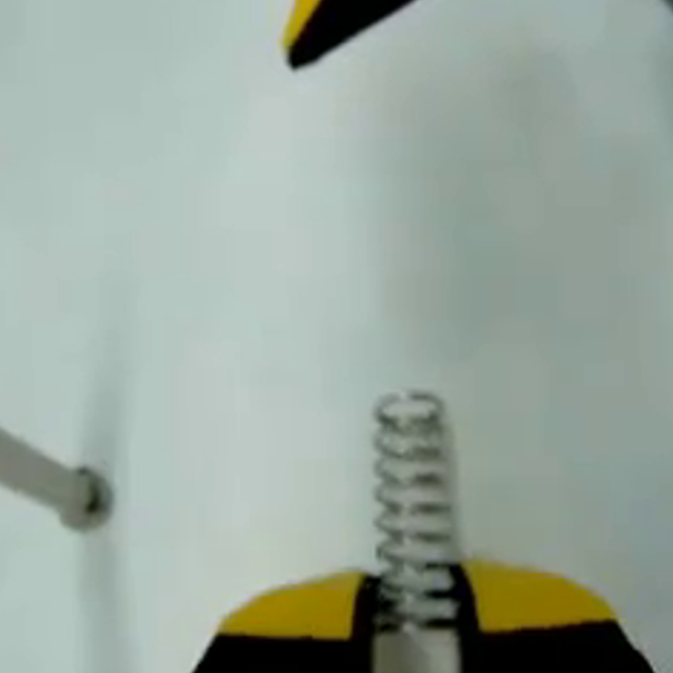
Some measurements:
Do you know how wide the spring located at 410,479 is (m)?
Somewhere near 0.018 meters.

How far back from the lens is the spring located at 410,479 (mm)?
Close to 130 millimeters.

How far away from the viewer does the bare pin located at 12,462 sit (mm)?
The bare pin located at 12,462 sits about 102 millimeters away.

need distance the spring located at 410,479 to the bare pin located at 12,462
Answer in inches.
I'd say 3.4 inches.

